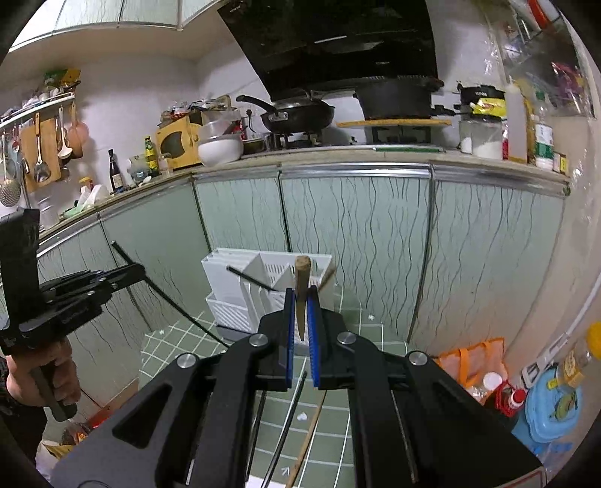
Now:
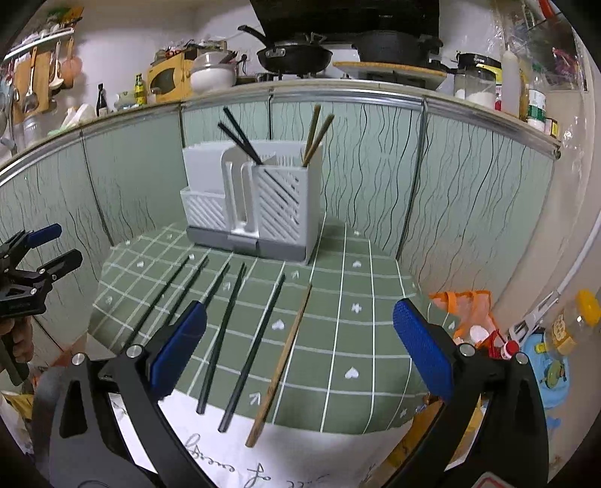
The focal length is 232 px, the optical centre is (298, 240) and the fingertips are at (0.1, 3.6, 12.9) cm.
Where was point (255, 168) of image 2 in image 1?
[272, 293]
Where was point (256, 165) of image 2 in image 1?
[272, 292]
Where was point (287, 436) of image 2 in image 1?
out of view
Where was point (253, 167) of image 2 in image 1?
[269, 293]
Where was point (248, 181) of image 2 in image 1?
[267, 302]
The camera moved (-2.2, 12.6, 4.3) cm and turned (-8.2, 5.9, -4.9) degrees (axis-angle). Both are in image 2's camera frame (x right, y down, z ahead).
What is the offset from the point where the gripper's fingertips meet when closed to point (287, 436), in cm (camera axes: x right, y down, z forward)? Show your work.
In image 1: out of view, so can't triangulate
Depth: about 16.2 cm
Right of the camera: about -1.0 cm
Down from the camera: about 18.8 cm
From the fingertips = (right, down, depth) - fingertips = (-1.0, 18.8, 16.2) - (0.1, 3.6, 12.9) = (-1.1, 15.2, 3.3) cm
Would the fingertips close on that exact spot? no
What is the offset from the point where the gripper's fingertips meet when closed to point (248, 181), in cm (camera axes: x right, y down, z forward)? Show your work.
In image 1: (267, 302)
Lens distortion: small
Corrected for the turn = (267, 302) rotated by (8.2, -5.9, 4.9) degrees = (240, 265)
Parallax in y = 265 - 181 = 84 px
Pixels from centre = 265 - 240 = 25 px
Depth = (focal length * move down - pixels from centre * move ahead) / parallax = (232 * 12.6 - 25 * 4.3) / 84 = (2923.2 - 107.5) / 84 = 2815.7 / 84 = 33.5 cm
Right of the camera: about -7.4 cm
Down from the camera: about -8.8 cm
From the fingertips = (right, down, depth) - fingertips = (-7.4, -8.8, 33.5) - (0.1, 3.6, 12.9) = (-7.5, -12.4, 20.6) cm
Would the fingertips close on that exact spot? no
